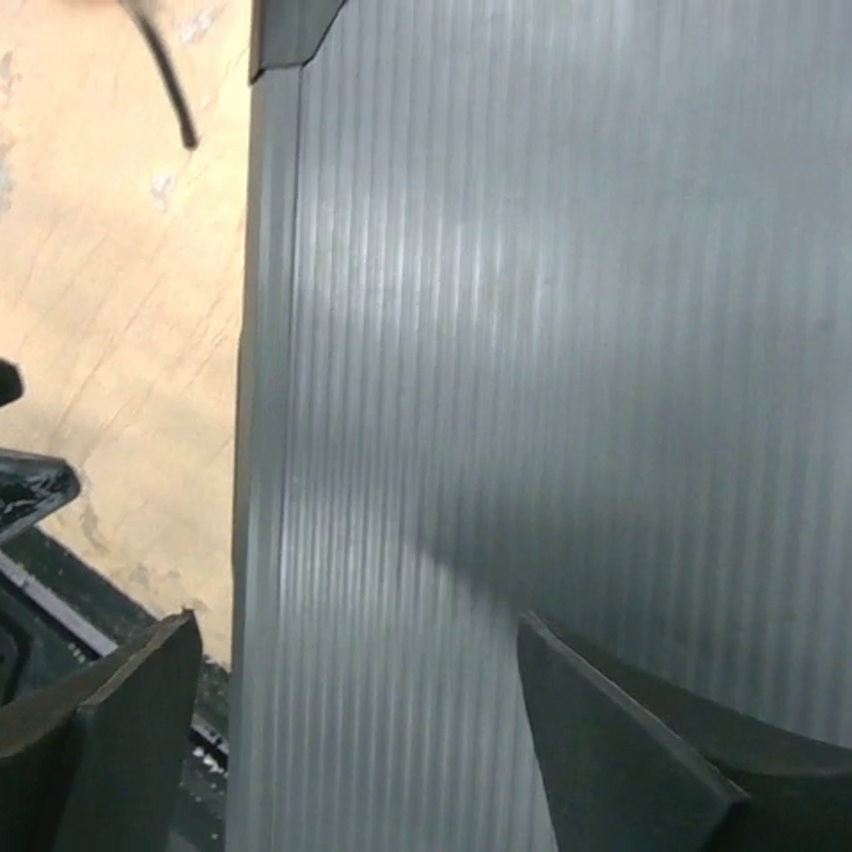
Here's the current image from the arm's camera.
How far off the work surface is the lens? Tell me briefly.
It's 274 mm up.

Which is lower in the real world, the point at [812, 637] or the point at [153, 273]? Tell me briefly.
It's the point at [153, 273].

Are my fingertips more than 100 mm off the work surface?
Yep

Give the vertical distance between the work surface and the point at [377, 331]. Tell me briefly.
It's 98 mm up.

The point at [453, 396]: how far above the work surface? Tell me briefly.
It's 98 mm up.

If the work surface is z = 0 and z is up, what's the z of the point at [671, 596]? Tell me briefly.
Its height is 98 mm.

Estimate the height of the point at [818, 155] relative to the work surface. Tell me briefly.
It's 98 mm up.

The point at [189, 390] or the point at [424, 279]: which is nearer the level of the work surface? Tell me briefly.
The point at [189, 390] is lower.

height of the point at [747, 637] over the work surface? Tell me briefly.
It's 99 mm up.

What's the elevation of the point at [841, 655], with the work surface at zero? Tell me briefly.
Its height is 99 mm.

